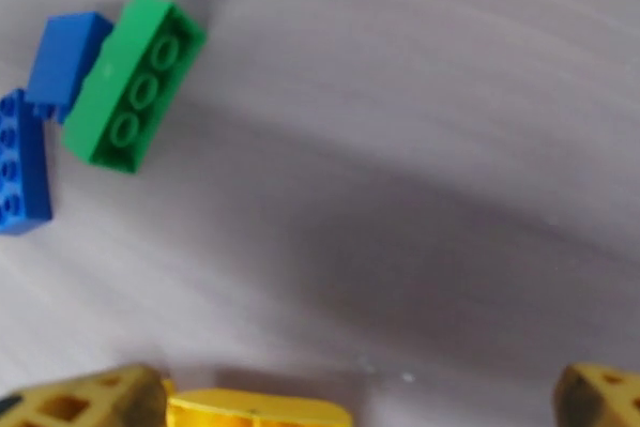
With the two-row blue brick at (x=16, y=157) as the fixed target, is the short blue brick at (x=69, y=50) moved down or up in the image? Answer: Down
Looking across the image horizontally, which side of the two-row blue brick at (x=16, y=157) are the gripper fingers on? Answer: Right
Which side of the image should the short blue brick at (x=69, y=50) move toward to become horizontally centred? Answer: Right
